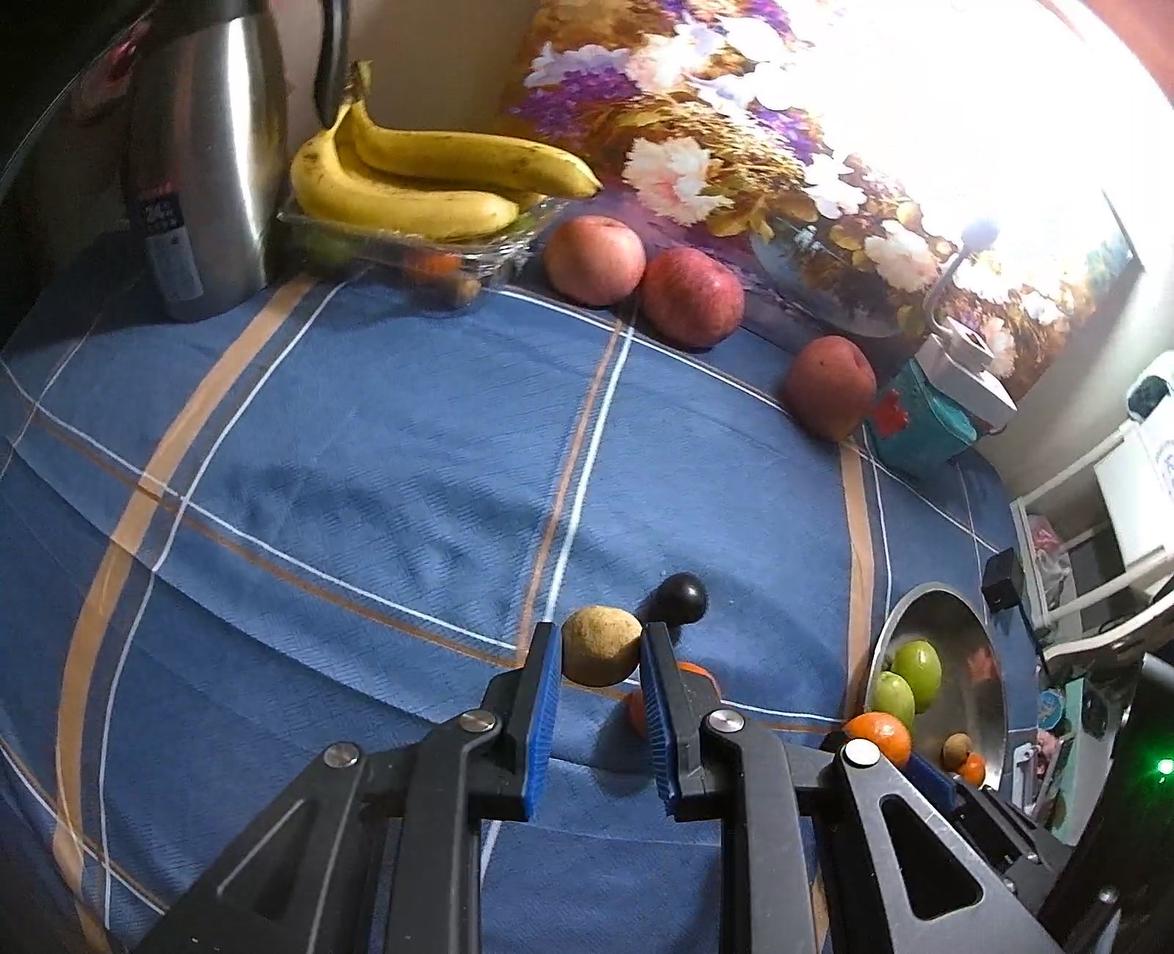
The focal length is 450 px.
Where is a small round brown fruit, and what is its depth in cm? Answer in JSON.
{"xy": [601, 637], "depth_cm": 11.7}
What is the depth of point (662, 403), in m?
0.273
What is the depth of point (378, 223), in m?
0.199
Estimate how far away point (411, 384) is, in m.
0.225
